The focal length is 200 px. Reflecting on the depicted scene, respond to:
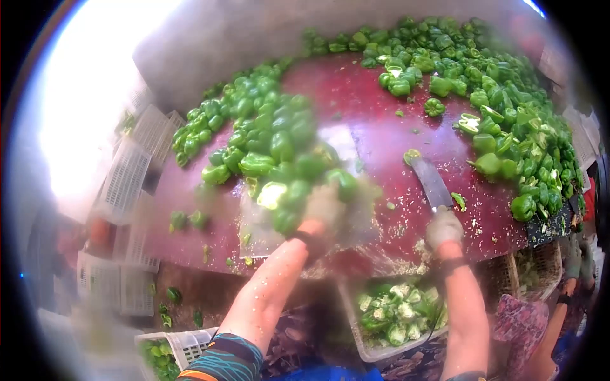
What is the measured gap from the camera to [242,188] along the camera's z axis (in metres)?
0.642

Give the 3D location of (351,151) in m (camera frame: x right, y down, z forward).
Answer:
(0.122, -0.159, 0.583)

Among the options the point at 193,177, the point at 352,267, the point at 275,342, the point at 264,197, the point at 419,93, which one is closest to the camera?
the point at 275,342

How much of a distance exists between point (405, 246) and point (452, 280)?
190mm

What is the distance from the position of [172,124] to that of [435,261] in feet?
5.490

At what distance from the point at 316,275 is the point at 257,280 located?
0.235m

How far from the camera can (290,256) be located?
33.1cm

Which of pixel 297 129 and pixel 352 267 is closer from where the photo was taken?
pixel 352 267

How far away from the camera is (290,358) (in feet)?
0.963

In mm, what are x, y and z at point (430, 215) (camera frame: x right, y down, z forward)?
(318, 33, 456)

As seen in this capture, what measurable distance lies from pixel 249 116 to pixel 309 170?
49.0 centimetres

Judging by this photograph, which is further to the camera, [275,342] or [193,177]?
[193,177]

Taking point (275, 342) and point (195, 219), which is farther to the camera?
point (195, 219)

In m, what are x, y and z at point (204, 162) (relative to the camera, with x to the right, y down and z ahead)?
(-0.470, -0.181, 0.754)

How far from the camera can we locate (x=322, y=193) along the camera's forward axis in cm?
44.0

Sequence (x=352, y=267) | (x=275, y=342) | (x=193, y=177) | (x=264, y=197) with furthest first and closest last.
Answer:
(x=193, y=177) > (x=264, y=197) > (x=352, y=267) > (x=275, y=342)

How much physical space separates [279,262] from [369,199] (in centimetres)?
30.9

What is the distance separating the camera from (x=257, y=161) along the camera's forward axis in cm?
59.5

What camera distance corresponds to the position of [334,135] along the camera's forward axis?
613 mm

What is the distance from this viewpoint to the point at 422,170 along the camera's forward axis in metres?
0.491

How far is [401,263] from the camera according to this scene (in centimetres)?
43.7

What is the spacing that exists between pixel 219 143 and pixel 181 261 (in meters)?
0.522

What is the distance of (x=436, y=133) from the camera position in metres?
0.536
